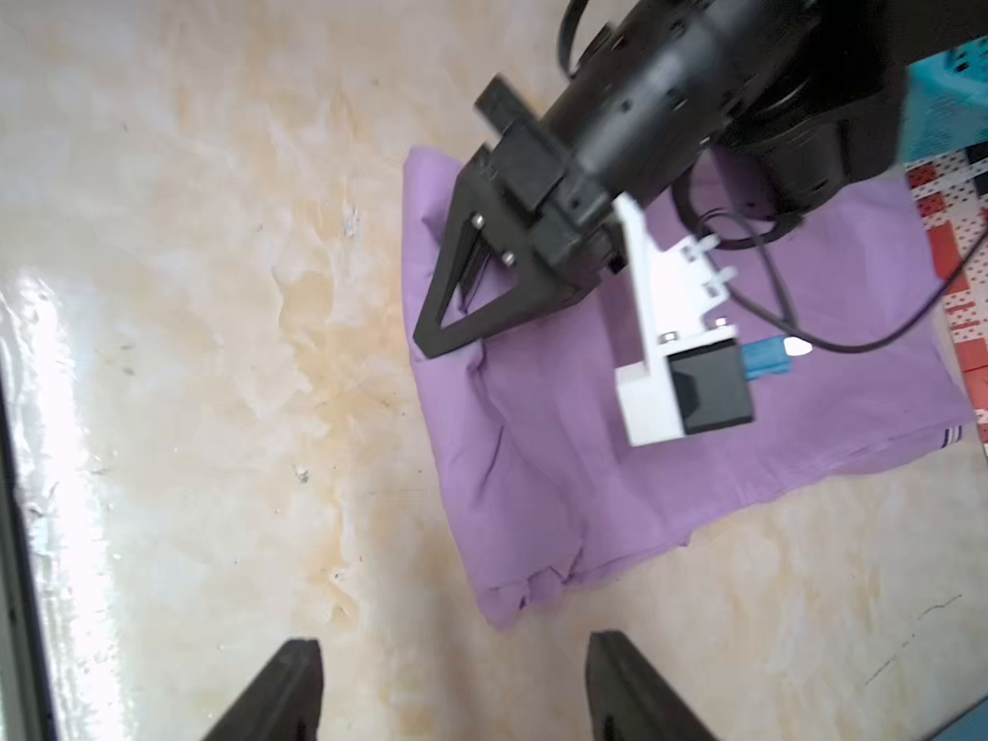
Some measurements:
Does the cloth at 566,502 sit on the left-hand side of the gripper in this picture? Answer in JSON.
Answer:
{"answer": false}
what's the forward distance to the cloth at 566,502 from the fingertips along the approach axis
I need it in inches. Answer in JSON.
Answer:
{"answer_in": 6.4}
